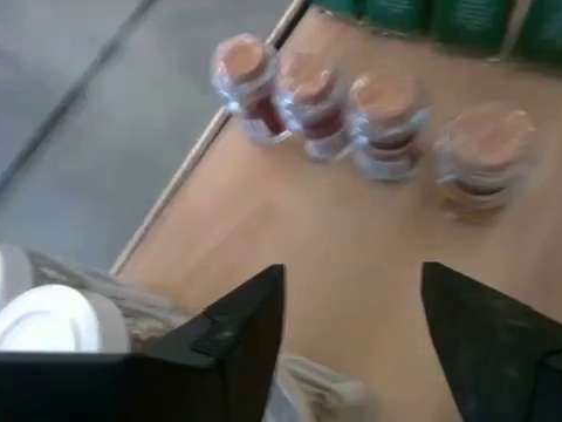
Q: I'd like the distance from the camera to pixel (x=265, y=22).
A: about 5.2 ft
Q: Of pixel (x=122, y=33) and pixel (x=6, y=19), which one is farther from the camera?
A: pixel (x=6, y=19)
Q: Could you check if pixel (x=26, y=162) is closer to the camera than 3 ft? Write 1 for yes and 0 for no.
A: 0
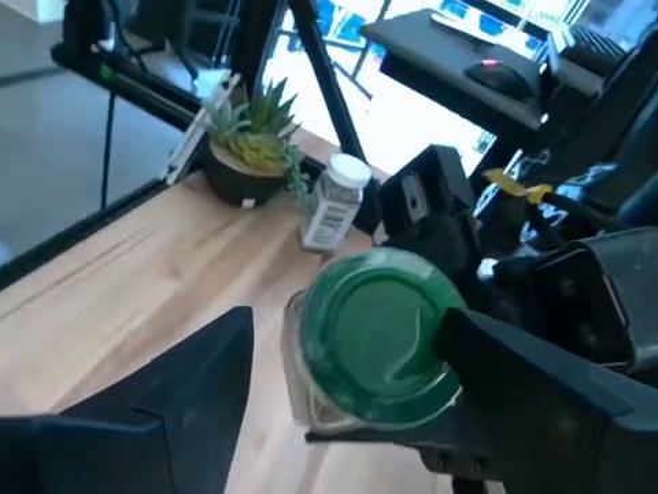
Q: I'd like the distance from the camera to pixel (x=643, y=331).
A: about 0.5 ft
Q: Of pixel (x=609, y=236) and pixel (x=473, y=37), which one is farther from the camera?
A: pixel (x=473, y=37)
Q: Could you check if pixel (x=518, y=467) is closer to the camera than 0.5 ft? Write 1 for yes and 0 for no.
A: 1
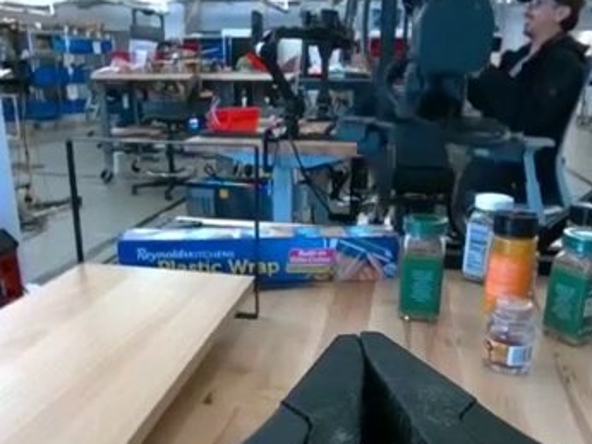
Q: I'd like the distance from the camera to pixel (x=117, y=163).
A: about 14.6 ft
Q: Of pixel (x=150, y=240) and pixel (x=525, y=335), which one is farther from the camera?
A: pixel (x=150, y=240)
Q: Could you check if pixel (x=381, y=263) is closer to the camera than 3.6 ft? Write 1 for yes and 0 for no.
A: 1
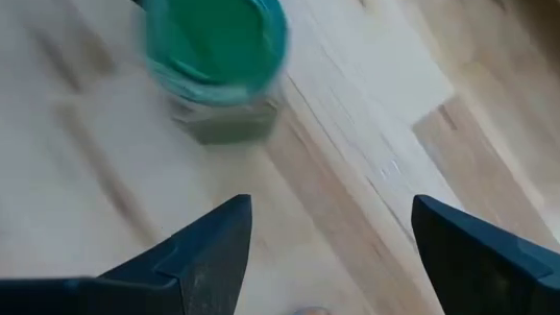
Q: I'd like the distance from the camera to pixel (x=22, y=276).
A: about 0.6 ft
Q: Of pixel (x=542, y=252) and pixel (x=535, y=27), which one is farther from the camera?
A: pixel (x=535, y=27)
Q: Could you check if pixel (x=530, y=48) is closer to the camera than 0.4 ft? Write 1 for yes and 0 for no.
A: 0
